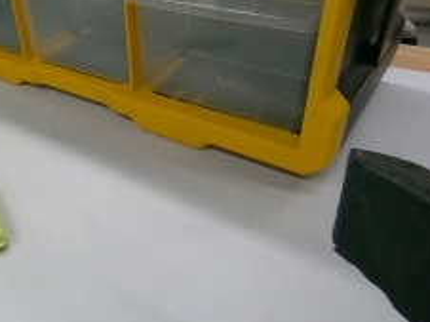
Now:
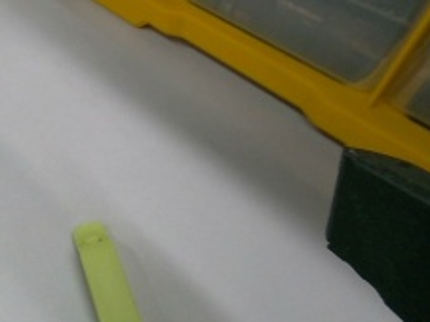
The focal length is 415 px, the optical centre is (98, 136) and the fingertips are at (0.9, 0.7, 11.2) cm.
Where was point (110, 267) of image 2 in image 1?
out of view
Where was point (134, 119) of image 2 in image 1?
[11, 131]
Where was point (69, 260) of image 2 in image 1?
out of view
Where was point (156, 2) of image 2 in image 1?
[24, 66]
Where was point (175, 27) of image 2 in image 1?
[36, 77]
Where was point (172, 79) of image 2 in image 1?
[37, 107]
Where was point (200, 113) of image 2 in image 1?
[53, 121]
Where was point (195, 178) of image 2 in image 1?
[45, 152]
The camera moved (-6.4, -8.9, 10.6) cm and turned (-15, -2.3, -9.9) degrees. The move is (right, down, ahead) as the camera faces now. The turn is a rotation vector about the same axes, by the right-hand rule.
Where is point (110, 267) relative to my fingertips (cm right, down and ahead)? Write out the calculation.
In image 1: out of view, so can't triangulate
Depth ≈ 14.4 cm
Right of the camera = (x − centre x) × depth ÷ focal length = (110 − 98) × 14.4 ÷ 415 = 0.4 cm
Down from the camera = (y − centre y) × depth ÷ focal length = (267 − 136) × 14.4 ÷ 415 = 4.5 cm
From the fingertips = (right, down, depth) − fingertips = (0.4, 4.5, 14.4) − (0.9, 0.7, 11.2) = (-0.5, 3.8, 3.2) cm
Would the fingertips close on that exact spot? no
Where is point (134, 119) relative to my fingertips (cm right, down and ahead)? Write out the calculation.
In image 1: (11, 131)
Lens distortion: small
Without the rotation = (11, 131) rotated by (15, 2.3, 9.9) degrees = (37, 6)
Parallax in y = 6 − 119 = -113 px
Pixels from centre = 6 − 136 = -130 px
Depth = (focal length × move down − pixels from centre × move ahead) ÷ parallax = (415 × (-8.9) − (-130) × 10.6) ÷ (-113) = (-3693.5 − (-1378)) ÷ (-113) = -2315.5 ÷ (-113) = 20.5 cm
Right of the camera = (x − centre x) × depth ÷ focal length = (134 − 98) × 20.5 ÷ 415 = 1.8 cm
Down from the camera = (y − centre y) × depth ÷ focal length = (119 − 136) × 20.5 ÷ 415 = -0.8 cm
From the fingertips = (right, down, depth) − fingertips = (1.8, -0.8, 20.5) − (0.9, 0.7, 11.2) = (0.9, -1.5, 9.3) cm
Would the fingertips close on that exact spot? no
